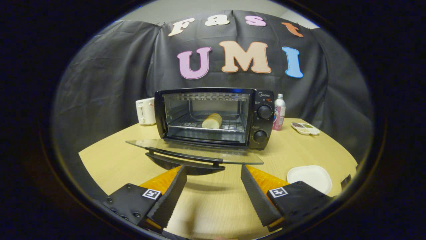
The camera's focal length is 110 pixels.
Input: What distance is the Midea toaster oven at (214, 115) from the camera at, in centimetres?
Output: 34.7
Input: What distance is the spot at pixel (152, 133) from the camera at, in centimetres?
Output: 44.5
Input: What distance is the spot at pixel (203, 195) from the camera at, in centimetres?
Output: 16.8
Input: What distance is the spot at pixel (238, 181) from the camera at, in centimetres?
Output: 20.7
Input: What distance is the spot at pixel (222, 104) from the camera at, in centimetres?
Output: 49.4
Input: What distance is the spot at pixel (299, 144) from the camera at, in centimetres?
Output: 33.9
